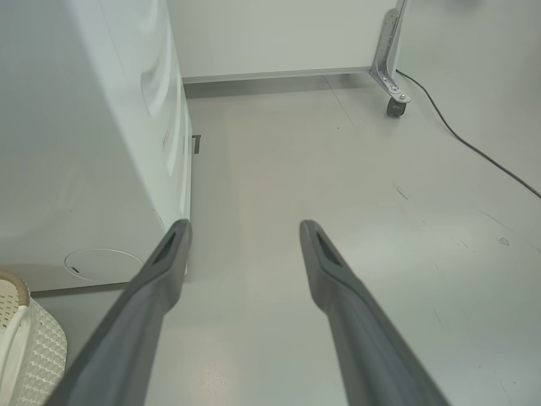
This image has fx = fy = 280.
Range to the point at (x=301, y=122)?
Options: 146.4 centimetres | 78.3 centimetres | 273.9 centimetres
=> 78.3 centimetres
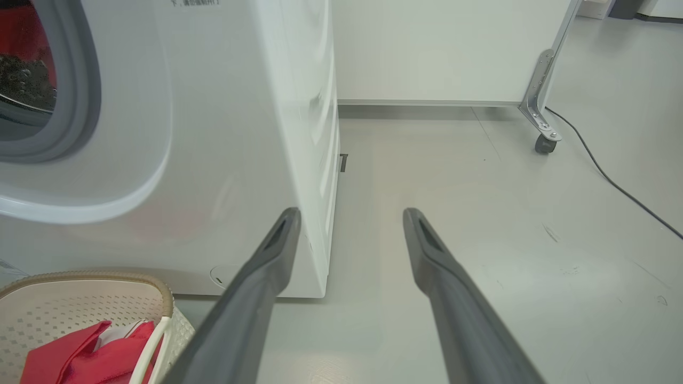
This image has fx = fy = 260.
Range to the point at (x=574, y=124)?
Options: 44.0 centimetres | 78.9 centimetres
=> 78.9 centimetres
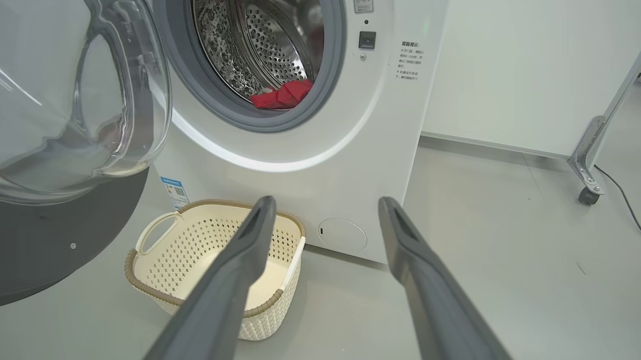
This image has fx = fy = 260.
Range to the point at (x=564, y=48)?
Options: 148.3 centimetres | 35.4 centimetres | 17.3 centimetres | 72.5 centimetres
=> 72.5 centimetres
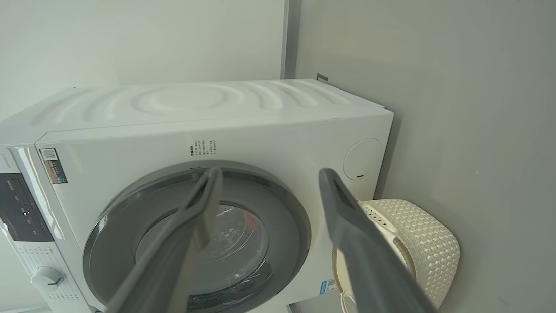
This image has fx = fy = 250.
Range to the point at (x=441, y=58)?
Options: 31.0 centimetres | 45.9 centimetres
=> 45.9 centimetres
